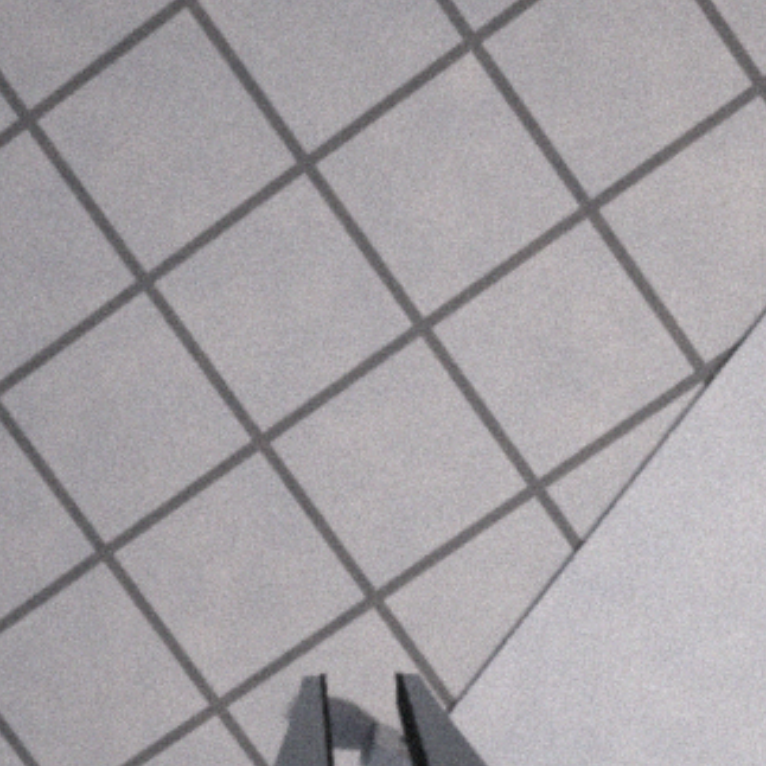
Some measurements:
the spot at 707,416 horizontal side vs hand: right
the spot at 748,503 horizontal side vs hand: right
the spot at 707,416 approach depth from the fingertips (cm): 4.6
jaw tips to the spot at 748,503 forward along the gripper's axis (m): 0.045
